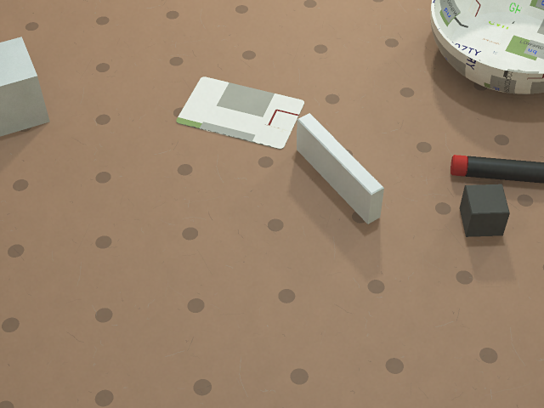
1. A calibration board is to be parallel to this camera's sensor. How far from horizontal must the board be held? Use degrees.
~39°
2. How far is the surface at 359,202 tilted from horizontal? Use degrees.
~90°
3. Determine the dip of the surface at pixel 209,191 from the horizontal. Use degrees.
~0°
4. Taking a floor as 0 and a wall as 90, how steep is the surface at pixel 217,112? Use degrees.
~0°
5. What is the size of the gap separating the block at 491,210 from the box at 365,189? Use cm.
~5.6 cm
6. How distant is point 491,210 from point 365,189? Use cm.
~8.4 cm
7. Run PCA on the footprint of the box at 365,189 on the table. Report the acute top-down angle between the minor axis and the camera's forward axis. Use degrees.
~56°
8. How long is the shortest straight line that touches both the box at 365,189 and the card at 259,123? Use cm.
~0.9 cm
